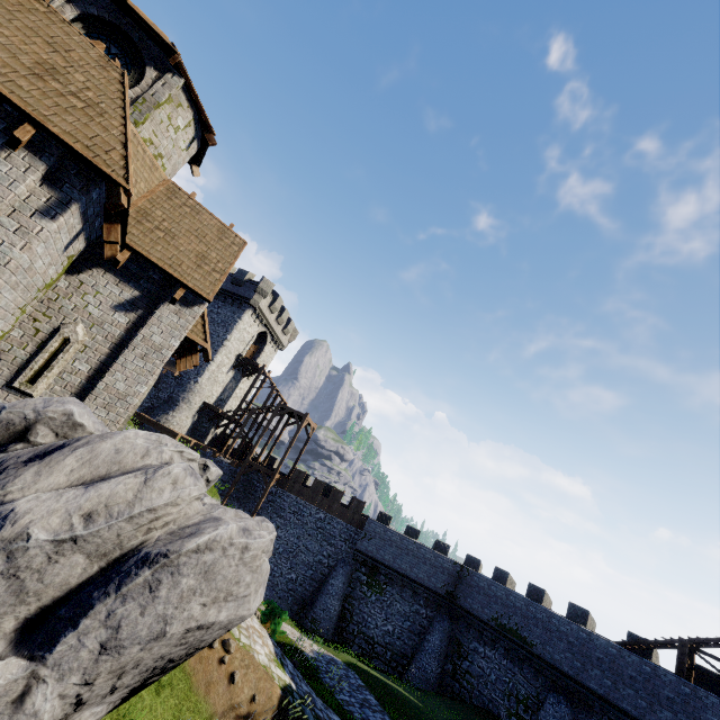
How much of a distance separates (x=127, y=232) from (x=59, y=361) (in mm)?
3666

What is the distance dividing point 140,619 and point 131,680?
4.96ft

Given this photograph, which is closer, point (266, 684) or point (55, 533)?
point (55, 533)

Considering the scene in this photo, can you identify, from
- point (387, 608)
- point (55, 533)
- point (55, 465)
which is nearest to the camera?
point (55, 533)

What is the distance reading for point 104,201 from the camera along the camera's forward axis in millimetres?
7930

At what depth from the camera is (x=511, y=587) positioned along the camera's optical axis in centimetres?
2945

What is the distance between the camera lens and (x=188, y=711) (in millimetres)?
8188

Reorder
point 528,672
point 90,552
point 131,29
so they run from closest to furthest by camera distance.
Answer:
1. point 90,552
2. point 131,29
3. point 528,672

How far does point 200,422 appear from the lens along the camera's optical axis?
35562mm

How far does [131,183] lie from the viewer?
684cm

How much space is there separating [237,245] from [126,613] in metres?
10.9

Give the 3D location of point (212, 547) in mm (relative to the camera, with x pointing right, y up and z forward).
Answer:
(-2170, -2748, 5281)

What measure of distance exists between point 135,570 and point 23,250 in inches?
225

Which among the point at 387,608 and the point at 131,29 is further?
the point at 387,608

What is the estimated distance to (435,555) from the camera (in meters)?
28.6

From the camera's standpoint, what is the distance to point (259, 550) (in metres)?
6.10

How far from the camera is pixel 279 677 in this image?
409 inches

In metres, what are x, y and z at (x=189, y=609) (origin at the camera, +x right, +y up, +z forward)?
(-2.44, -3.57, 5.16)

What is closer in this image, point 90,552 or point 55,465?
point 90,552

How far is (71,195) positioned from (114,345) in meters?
3.99

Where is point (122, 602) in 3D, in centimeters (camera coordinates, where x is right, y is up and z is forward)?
(-305, -310, 461)

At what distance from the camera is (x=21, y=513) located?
13.9ft

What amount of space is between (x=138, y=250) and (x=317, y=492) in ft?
88.4
